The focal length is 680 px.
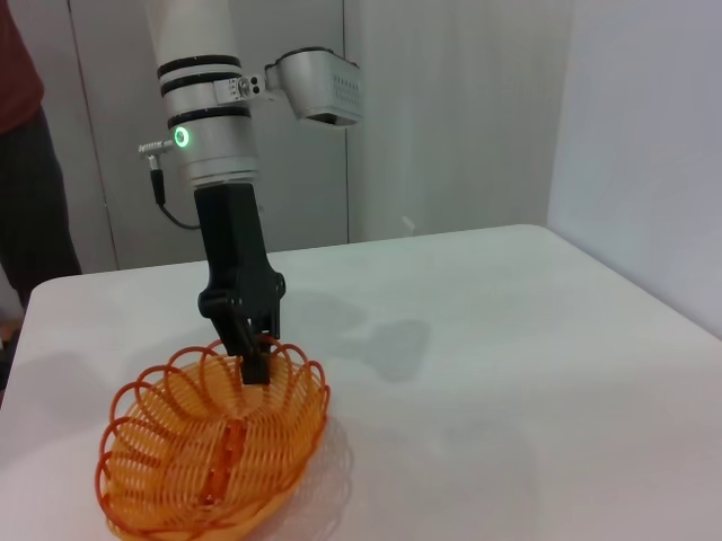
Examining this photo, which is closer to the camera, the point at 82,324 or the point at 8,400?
the point at 8,400

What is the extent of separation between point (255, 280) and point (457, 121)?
825mm

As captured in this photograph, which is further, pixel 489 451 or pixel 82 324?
pixel 82 324

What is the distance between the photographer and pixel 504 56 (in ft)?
3.33

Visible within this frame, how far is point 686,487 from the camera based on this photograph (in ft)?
1.50

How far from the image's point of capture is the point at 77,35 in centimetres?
164.5

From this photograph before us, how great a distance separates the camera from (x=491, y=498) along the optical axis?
0.44 meters

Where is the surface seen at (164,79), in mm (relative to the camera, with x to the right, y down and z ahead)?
(-128, -121, 432)

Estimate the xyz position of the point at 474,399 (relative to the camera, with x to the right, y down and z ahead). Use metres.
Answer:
(0.084, 0.101, 0.540)

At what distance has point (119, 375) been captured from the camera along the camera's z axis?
55.6cm

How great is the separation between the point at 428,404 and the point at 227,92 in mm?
274

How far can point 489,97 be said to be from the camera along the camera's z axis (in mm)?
1079

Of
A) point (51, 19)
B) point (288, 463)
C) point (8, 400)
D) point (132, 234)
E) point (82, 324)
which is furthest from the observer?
point (132, 234)

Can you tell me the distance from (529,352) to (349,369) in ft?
0.53

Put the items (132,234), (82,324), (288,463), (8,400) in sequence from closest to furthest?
(288,463) → (8,400) → (82,324) → (132,234)

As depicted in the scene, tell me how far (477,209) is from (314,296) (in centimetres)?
56.5

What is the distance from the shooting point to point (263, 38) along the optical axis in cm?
176.3

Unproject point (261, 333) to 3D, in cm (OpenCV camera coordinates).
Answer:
(-7.5, 4.2, 47.6)

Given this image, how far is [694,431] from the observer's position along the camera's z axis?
512 mm

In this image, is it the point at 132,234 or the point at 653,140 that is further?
the point at 132,234

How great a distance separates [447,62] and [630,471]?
90.1cm

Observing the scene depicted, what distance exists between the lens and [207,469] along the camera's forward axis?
1.412 ft
